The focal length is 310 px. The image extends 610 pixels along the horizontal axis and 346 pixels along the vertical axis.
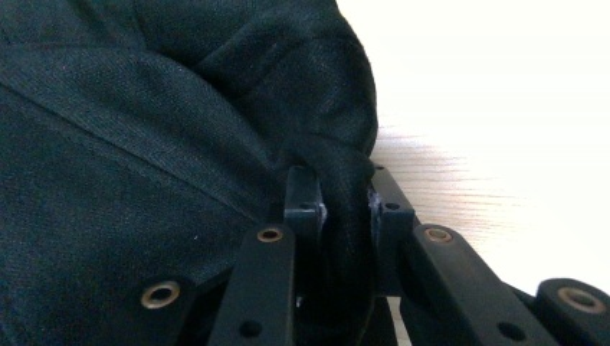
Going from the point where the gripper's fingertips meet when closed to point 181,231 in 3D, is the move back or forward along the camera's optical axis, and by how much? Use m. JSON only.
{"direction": "forward", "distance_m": 0.028}

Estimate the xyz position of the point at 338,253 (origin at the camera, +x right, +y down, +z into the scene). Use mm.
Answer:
(9, 22, 85)

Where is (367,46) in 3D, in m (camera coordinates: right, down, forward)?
(0.040, -0.080, 0.199)

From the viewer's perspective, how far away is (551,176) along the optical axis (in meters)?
0.160

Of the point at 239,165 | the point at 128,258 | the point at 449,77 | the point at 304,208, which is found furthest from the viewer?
the point at 449,77

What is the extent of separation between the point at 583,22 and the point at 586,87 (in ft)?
0.116

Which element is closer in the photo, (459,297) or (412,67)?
(459,297)

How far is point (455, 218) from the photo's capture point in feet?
0.563

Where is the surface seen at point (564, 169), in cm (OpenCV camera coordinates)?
(13.3, -0.2, 15.9)

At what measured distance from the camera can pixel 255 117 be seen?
169 millimetres

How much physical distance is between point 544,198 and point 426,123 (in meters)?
0.071

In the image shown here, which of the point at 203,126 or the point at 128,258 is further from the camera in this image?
the point at 203,126

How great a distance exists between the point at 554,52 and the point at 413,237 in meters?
0.163

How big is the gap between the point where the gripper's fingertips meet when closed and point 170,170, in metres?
0.078

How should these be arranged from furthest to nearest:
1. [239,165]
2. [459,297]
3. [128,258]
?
[239,165] → [128,258] → [459,297]

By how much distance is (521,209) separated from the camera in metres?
0.163

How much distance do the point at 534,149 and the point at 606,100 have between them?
4.0 centimetres

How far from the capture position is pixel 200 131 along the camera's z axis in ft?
0.517

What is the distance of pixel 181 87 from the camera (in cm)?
16.2

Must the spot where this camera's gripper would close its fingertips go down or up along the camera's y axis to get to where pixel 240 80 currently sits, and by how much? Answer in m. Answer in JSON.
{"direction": "up", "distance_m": 0.056}

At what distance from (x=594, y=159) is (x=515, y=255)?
0.062 meters

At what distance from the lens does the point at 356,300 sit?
0.084 metres

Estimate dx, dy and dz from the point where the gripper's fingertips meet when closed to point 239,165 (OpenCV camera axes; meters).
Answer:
(-0.041, -0.010, 0.041)

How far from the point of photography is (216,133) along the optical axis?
0.158 meters

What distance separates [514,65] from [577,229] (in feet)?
0.300

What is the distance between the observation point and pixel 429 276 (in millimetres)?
63

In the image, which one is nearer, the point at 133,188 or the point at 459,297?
the point at 459,297
